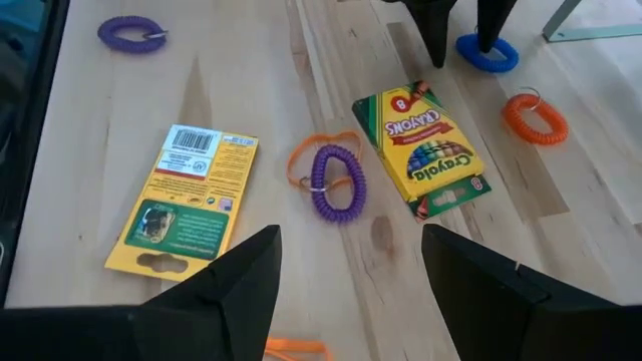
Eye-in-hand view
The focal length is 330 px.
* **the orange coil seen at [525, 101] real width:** 56 mm.
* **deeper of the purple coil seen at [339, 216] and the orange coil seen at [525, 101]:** The orange coil.
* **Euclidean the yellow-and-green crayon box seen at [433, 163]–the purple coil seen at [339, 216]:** 86 mm.
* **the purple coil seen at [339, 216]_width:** 41 mm.
